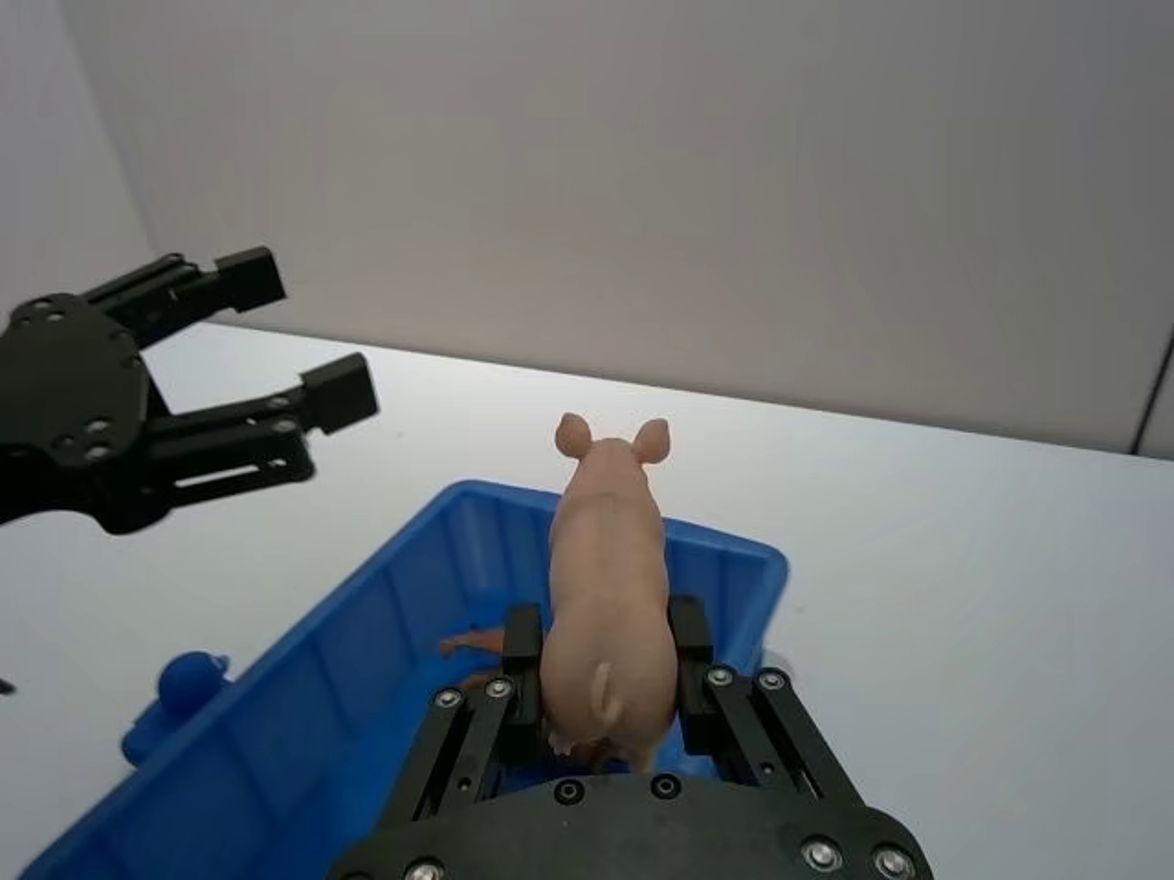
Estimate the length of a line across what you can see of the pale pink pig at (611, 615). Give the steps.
Real span ≈ 7.5 cm
Endpoints: (603, 755), (622, 439)
Span in pixels = √((622 - 603)² + (755 - 439)²) = 317 px
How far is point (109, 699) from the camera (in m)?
0.38
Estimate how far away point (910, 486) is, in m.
0.47
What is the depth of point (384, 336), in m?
0.74
